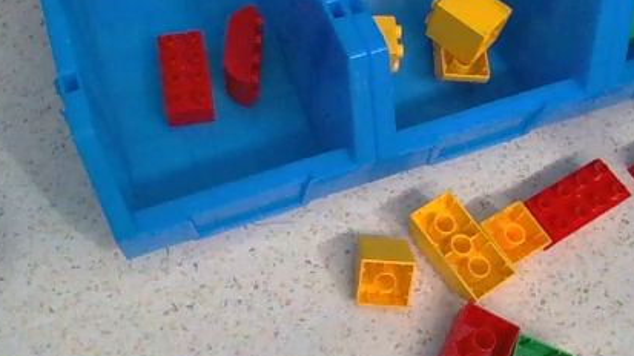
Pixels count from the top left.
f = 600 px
**Drag the yellow lego near <462, 252> horizontally toward the nearest side edge of the frame. Which of its sides is at the back, right or left?**
left

**If every pixel's x were replaced by width minus x, which side would the yellow lego near <462, 252> land on, left or right?**
left

